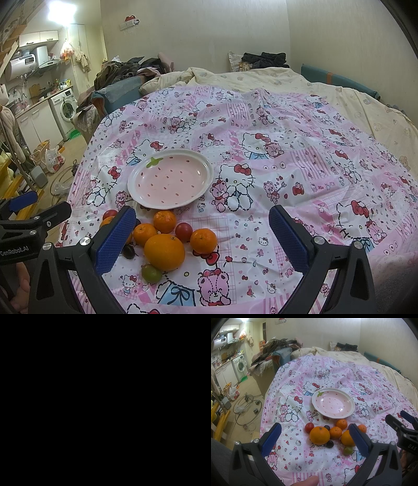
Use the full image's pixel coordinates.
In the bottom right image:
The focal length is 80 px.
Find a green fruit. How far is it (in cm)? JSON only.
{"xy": [348, 449], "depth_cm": 19.1}
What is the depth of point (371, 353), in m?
1.084
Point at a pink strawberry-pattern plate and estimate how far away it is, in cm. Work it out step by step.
Location: (333, 403)
Edge pixels: (312, 395), (353, 411)
Size in the image = √((353 - 312)² + (411 - 395)²) = 44 px
Actual size ≈ 19.8 cm
Depth = focal length · actual size / size in the image = 80 · 19.8 / 44 = 36.0 cm
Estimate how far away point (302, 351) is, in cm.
82.4
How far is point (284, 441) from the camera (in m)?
0.211
